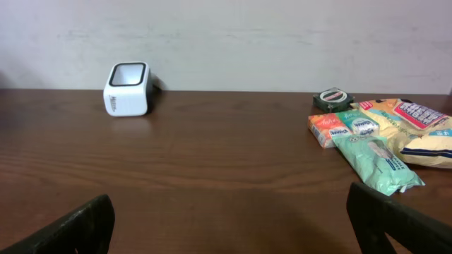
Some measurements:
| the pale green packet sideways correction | 21.2 centimeters right |
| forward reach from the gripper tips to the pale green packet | 17.7 centimeters |
